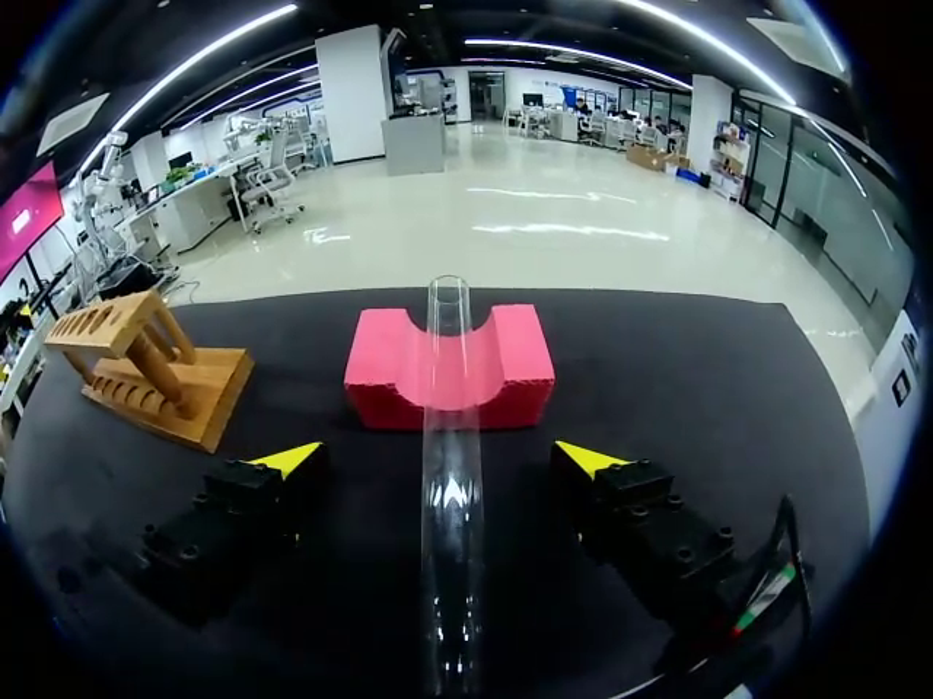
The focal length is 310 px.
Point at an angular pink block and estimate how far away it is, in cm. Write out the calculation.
Pixel: (403, 370)
Endpoints: (347, 368), (551, 365)
Size in the image = sqrt((551 - 347)^2 + (368 - 365)^2) = 204 px
True size: about 7.9 cm
Depth = focal length * true size / size in the image = 310 * 7.9 / 204 = 12.0 cm
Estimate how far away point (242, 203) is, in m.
2.504
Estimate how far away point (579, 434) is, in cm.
12.9
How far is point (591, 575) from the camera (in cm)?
8.2
